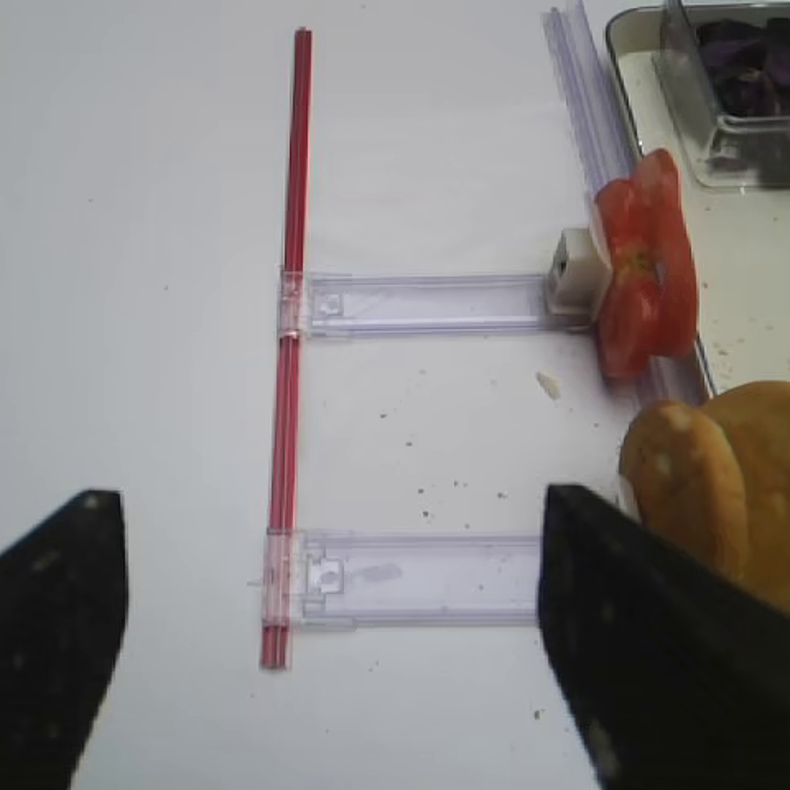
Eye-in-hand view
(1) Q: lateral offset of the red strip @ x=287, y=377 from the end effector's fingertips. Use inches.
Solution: Left 0.7 in.
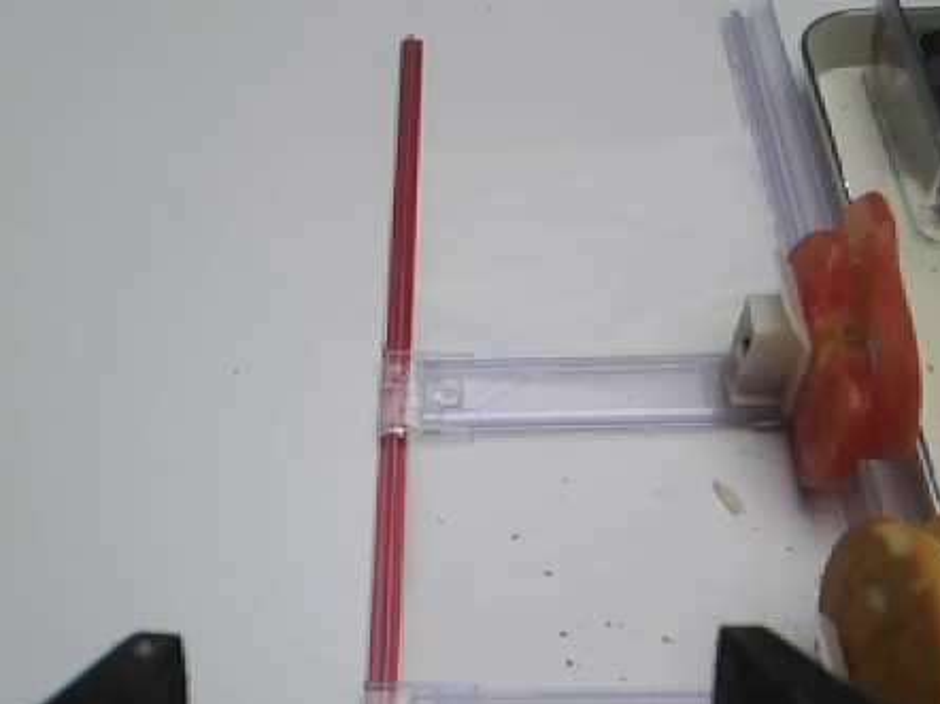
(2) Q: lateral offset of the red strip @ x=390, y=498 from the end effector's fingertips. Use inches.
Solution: Left 0.7 in.
